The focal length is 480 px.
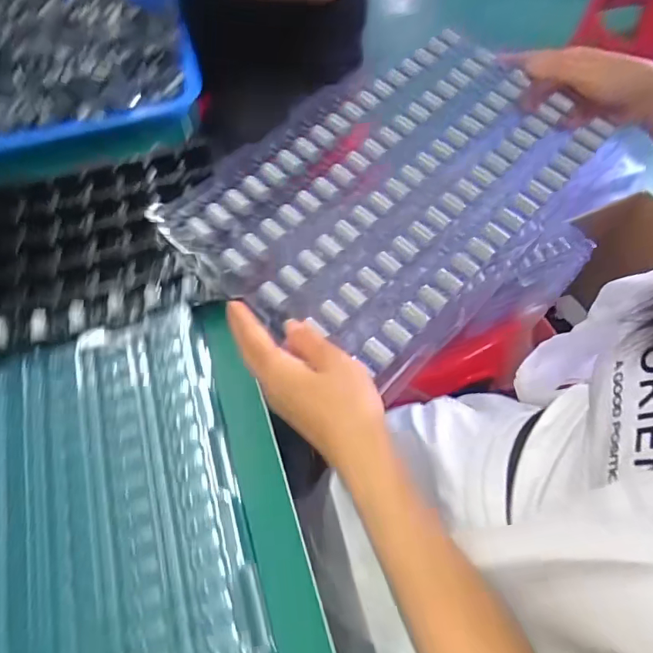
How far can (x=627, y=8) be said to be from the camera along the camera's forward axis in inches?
65.57

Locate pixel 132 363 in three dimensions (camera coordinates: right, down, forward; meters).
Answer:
(-0.161, 0.030, 0.399)

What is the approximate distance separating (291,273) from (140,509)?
0.668 ft

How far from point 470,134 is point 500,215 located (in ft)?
0.286

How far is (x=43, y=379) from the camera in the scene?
15.53 inches

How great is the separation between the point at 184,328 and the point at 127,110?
0.285 meters

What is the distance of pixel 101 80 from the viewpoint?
51.8cm

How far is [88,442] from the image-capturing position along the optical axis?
371 millimetres

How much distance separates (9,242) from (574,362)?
0.541 meters

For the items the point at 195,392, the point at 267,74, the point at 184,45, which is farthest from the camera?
the point at 267,74

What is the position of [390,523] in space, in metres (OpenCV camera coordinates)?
(0.040, 0.124, 0.304)

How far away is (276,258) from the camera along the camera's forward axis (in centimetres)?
36.7

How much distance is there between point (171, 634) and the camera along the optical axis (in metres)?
0.314

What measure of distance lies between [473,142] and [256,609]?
0.401 m

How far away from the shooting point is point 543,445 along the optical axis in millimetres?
378

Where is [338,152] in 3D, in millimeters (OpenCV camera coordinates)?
(10, -150, 415)

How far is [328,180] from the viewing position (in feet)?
1.303

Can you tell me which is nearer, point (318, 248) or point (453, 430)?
point (318, 248)

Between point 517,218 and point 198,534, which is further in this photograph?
point 517,218

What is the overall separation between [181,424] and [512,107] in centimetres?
39.8

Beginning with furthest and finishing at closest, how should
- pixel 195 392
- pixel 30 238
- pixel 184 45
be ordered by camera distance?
pixel 184 45 > pixel 30 238 > pixel 195 392

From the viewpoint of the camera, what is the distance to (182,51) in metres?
0.576

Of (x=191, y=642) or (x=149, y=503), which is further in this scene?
(x=149, y=503)
